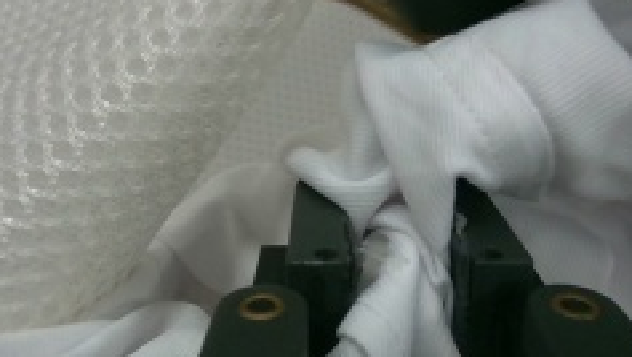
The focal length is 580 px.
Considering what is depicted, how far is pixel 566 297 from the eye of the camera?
6.9 cm

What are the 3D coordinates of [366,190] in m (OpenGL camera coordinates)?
(0.008, -0.002, -0.090)

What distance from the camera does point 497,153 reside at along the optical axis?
0.273 feet

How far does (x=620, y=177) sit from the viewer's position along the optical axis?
8.8 cm

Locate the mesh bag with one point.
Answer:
(14, 123)

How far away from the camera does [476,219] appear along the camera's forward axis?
8.2 cm

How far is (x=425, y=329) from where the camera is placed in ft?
0.252

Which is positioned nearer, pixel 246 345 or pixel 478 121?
pixel 246 345

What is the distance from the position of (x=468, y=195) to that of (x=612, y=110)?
24mm

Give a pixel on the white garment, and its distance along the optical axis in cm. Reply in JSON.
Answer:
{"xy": [518, 139], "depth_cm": 8.3}

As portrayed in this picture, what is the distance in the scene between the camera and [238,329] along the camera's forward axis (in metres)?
0.065

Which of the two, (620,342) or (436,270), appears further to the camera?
(436,270)

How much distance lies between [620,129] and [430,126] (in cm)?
2.8

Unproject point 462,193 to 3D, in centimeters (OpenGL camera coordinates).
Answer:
(2.3, -0.2, -8.8)

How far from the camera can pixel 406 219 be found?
0.088 m

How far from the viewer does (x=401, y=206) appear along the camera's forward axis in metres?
0.091

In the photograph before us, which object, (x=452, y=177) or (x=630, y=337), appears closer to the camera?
(x=630, y=337)

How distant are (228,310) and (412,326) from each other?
0.025 meters

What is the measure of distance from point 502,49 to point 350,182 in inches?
1.20
